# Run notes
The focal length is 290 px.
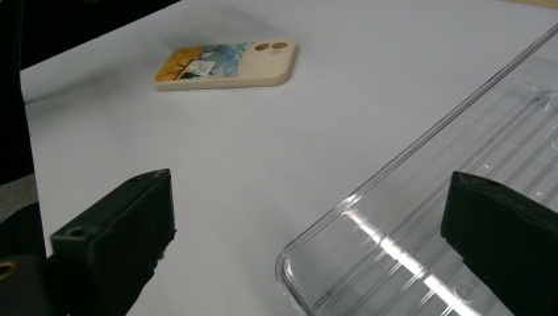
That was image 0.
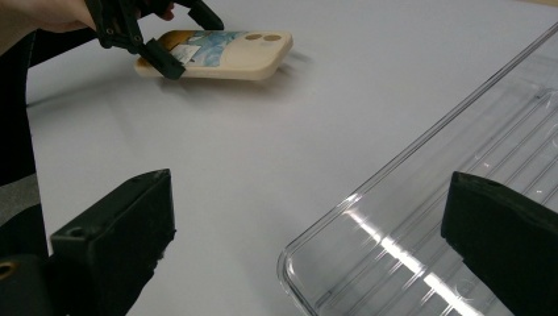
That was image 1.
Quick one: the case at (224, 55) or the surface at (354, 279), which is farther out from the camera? The case at (224, 55)
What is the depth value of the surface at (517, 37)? ~26.0 centimeters
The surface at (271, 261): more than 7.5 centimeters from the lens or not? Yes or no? Yes
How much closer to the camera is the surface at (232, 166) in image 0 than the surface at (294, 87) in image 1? 4.7 centimeters
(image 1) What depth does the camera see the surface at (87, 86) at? ~38.7 centimeters
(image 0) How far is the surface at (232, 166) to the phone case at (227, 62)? ~14.7 centimeters
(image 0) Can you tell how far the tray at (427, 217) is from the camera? ~17.6 centimeters
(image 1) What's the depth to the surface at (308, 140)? ~23.7 centimeters
